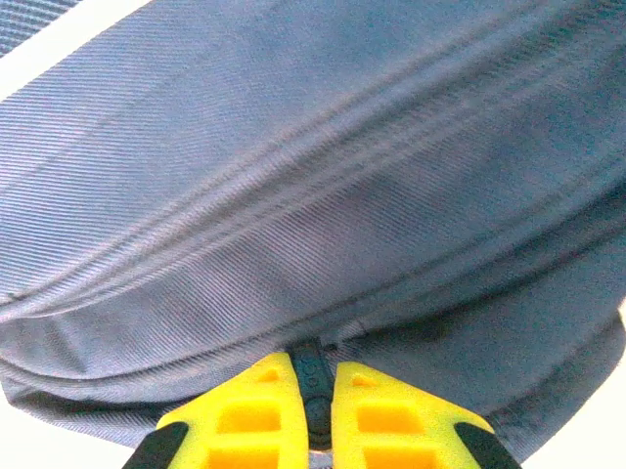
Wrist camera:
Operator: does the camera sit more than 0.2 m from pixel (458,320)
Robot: No.
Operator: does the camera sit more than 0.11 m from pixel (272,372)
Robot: No.
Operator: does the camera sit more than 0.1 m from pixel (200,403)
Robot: No.
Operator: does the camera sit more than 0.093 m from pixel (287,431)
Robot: No.
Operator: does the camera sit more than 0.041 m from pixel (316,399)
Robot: Yes.
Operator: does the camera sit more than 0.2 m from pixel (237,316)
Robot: No.
